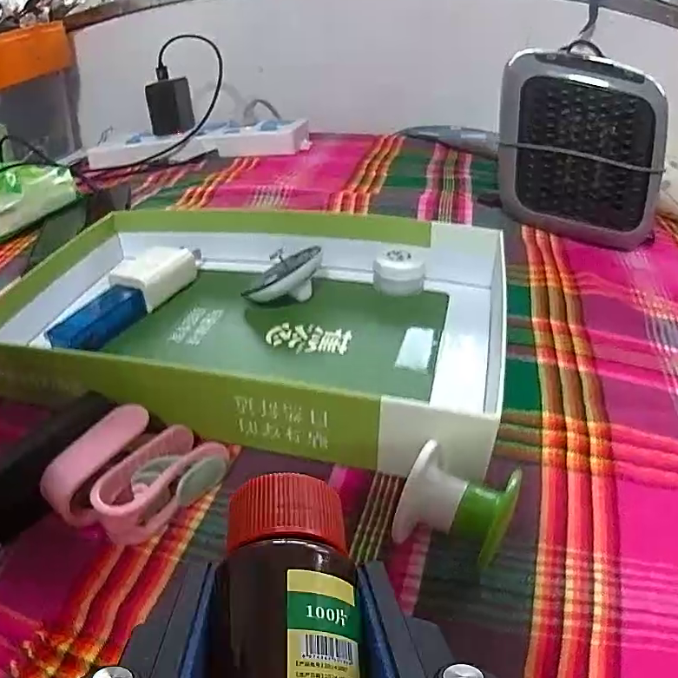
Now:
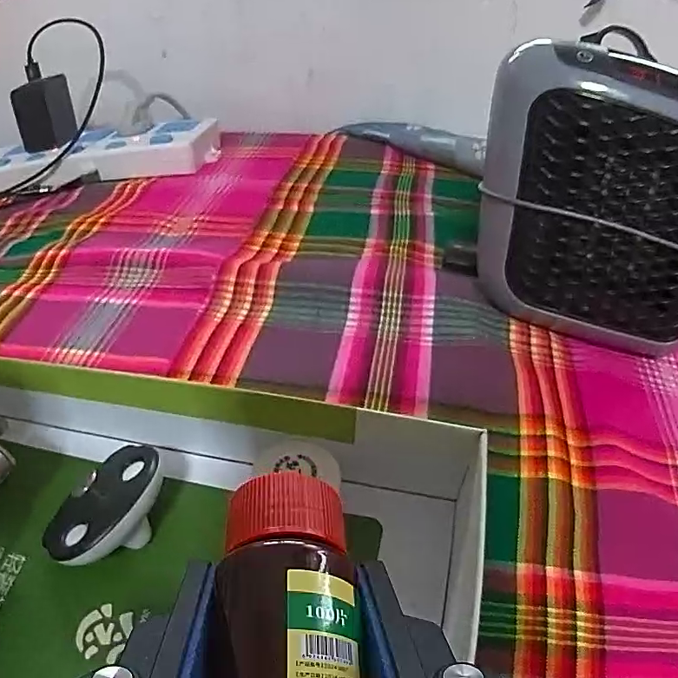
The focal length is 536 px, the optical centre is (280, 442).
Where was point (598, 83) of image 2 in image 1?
[560, 71]
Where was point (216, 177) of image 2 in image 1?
[311, 156]
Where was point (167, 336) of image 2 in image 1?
hidden
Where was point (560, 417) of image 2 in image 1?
[554, 266]
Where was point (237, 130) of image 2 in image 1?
[320, 131]
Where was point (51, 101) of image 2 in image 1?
[178, 96]
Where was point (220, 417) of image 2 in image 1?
[352, 236]
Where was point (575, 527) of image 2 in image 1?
[566, 308]
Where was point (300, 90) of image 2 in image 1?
[369, 101]
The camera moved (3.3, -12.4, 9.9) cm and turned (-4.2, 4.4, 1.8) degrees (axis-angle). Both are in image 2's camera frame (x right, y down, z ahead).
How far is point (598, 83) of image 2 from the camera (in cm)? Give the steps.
Match in image 1: (560, 71)
Lens distortion: too large to triangulate
Depth by eye: about 13.5 cm
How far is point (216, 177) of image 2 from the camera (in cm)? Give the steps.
Match in image 1: (311, 156)
Lens distortion: too large to triangulate
Depth by eye: about 35.8 cm
